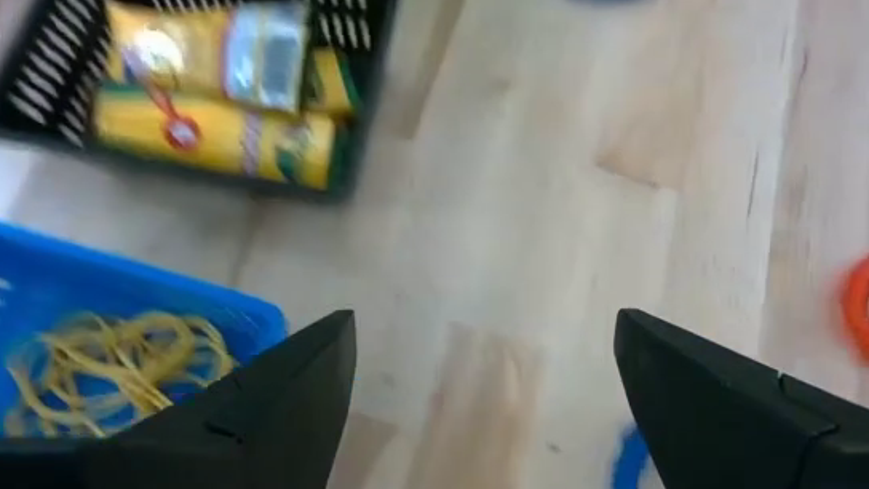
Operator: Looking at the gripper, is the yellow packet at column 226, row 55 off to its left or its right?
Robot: Left, judging by the image.
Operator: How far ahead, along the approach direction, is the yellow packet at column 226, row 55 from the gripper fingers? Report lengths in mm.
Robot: 127 millimetres along the approach axis.
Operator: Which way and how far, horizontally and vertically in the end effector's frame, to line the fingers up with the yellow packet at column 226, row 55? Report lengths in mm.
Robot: Move the gripper 99 millimetres left and 54 millimetres up.
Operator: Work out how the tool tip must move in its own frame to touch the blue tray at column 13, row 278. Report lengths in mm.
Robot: Measured from the fingertips in the gripper's own frame, the blue tray at column 13, row 278 lies 199 millimetres left, 38 millimetres down and 108 millimetres forward.
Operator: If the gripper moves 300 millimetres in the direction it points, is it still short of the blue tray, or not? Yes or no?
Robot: no
